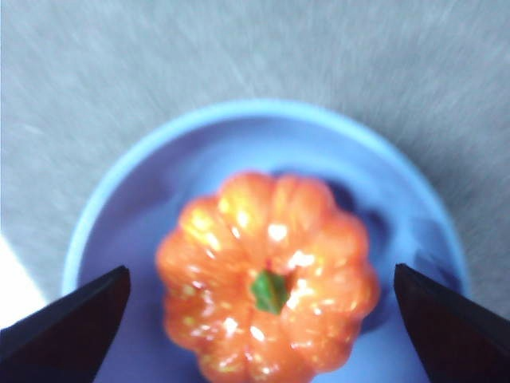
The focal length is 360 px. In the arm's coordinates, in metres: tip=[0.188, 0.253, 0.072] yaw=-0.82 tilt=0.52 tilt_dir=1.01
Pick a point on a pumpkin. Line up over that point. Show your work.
Pumpkin: pixel (270, 275)
Where the gripper would land: (264, 276)
Offset right in the picture ≈ 0.003 m
Offset up in the picture ≈ 0.002 m
Picture right, in the arm's axes = (cos(yaw), sin(yaw)) = (cos(-0.82), sin(-0.82)) = (0.682, -0.731)
Picture up, in the arm's axes = (-sin(yaw), cos(yaw)) = (0.731, 0.682)
Move = offset right × picture right + offset up × picture up = 0.003 × (0.682, -0.731) + 0.002 × (0.731, 0.682) = (0.004, -0.001) m
Target = tip + move = (0.188, 0.253) + (0.004, -0.001) = (0.192, 0.252) m
Distance to move = √(0.004² + (-0.001)²) = 0.004 m
Lined up already (within 0.02 m)? 0.004 < 0.02, so yes
